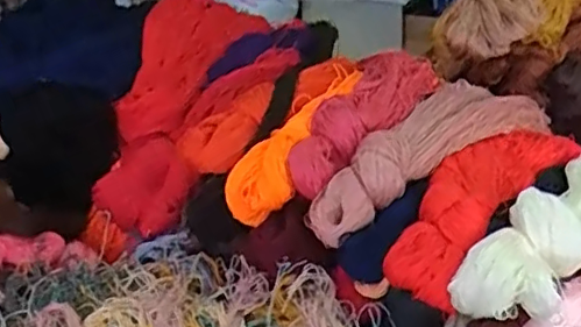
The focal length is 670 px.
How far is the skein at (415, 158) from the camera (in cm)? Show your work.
Edges: (304, 223), (532, 99)
Physical size: about 29.2 cm
Size in pixels = sqrt((532 - 304)^2 + (223 - 99)^2) = 260 px
Distance from the camera = focal length * physical size / size in pixels = 670 * 29.2 / 260 = 75.2 cm
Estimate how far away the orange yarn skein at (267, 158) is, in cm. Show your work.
Edges: (350, 60), (236, 219)
Physical size: about 23.0 cm
Size in pixels = sqrt((350 - 236)^2 + (219 - 60)^2) = 196 px
Distance from the camera = focal length * physical size / size in pixels = 670 * 23.0 / 196 = 78.6 cm
